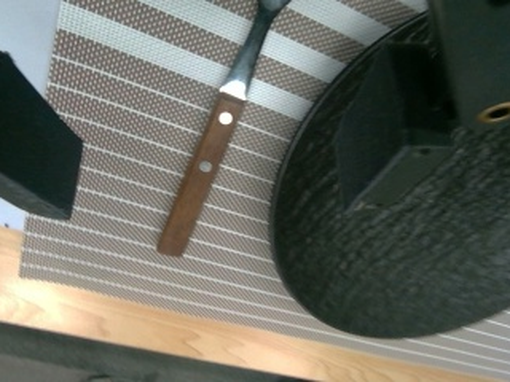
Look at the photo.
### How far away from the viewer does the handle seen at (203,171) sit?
Approx. 17.7 centimeters.

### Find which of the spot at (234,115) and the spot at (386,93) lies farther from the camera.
The spot at (234,115).

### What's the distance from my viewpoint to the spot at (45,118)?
Approx. 8.8 centimeters.

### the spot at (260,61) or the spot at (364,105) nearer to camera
The spot at (364,105).

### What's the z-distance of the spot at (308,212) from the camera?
Approx. 18.9 centimeters.

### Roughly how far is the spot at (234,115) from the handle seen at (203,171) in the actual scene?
Approx. 3.3 centimeters.

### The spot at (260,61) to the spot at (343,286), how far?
Approx. 14.2 centimeters.

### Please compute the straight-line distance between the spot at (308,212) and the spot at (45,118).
Approx. 13.5 centimeters.

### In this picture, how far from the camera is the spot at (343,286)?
Approx. 21.9 centimeters.

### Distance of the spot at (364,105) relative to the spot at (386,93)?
Approx. 0.9 centimeters.

